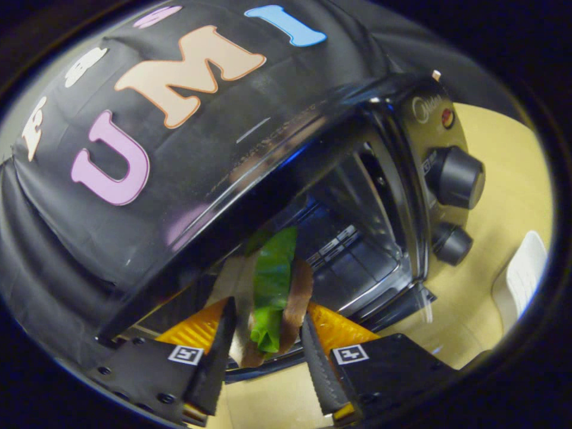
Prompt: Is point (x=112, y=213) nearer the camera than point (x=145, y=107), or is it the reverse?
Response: Point (x=145, y=107)

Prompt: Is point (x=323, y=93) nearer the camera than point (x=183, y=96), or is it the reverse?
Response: Point (x=183, y=96)

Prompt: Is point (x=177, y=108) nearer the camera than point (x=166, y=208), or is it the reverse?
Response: Point (x=177, y=108)

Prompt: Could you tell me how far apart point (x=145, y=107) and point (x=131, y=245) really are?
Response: Approx. 53.0 cm

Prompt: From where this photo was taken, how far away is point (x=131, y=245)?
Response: Approx. 53.1 cm

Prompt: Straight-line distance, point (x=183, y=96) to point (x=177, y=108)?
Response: Approx. 4.1 cm

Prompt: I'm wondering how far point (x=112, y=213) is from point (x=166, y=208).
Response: Approx. 21.5 cm

